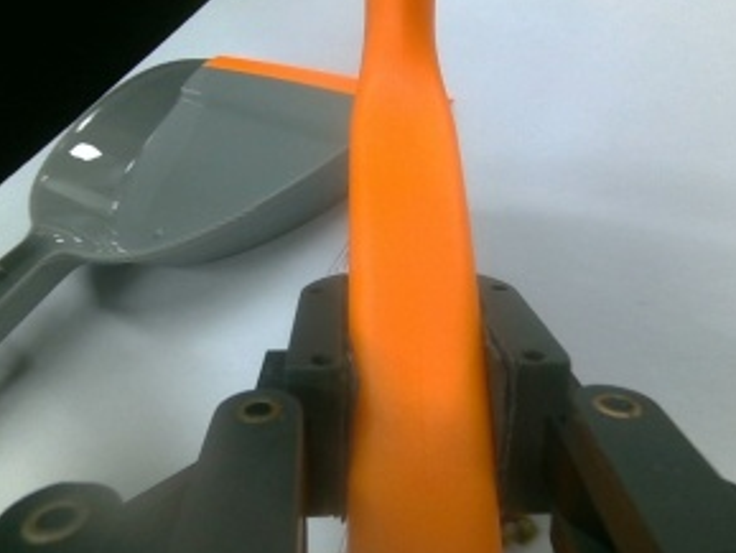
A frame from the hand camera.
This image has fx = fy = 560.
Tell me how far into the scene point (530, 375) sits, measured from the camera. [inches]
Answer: Roughly 2.9 in from the viewpoint.
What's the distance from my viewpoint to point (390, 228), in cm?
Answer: Around 8.6 cm.
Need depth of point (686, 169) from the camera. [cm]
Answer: Point (686, 169) sits about 17.4 cm away.
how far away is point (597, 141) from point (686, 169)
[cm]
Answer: I get 3.1 cm.
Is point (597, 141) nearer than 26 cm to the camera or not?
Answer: Yes.
